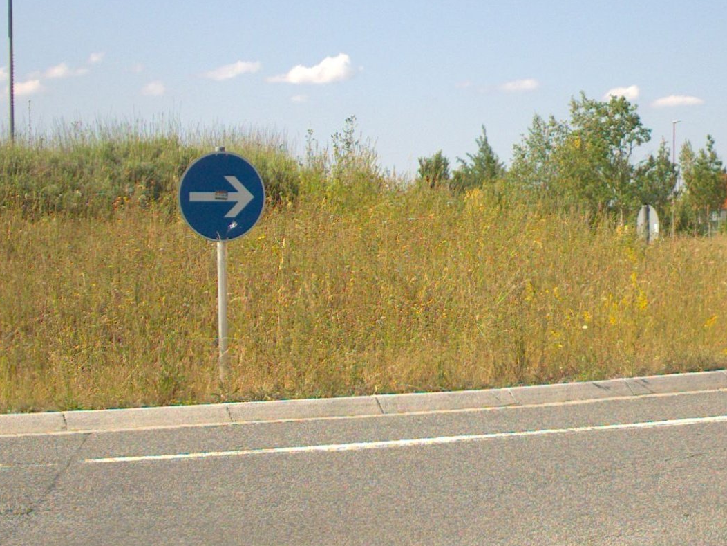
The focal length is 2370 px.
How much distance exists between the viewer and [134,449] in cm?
1305

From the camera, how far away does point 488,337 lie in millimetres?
17405

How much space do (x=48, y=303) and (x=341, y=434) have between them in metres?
4.50

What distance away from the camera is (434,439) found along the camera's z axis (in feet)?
44.3

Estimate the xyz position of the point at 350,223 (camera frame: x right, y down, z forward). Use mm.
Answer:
(-129, -465, 22676)

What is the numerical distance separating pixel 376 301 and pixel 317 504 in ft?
24.6

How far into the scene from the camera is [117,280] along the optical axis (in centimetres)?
1833

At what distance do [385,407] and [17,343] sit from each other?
330 centimetres

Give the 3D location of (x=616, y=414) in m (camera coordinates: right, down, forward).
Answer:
(1.58, 0.88, 14.78)

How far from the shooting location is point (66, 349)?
54.7 ft

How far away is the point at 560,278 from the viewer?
20.0m

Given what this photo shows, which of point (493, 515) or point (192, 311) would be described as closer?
point (493, 515)

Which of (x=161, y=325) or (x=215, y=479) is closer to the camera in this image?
(x=215, y=479)

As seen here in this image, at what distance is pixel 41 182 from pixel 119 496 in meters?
10.7

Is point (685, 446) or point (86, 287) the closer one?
point (685, 446)

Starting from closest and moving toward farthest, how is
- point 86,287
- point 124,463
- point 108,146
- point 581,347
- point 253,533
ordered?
point 253,533
point 124,463
point 581,347
point 86,287
point 108,146

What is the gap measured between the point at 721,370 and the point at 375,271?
3.59m

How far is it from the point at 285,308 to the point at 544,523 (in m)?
7.28

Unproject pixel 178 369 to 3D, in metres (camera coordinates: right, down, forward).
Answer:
(-1.16, 0.60, 14.94)

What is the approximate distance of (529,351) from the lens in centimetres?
1617

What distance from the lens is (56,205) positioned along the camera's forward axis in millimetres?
21609

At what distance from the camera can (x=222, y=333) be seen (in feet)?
57.1

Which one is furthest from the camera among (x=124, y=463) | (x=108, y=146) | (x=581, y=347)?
(x=108, y=146)
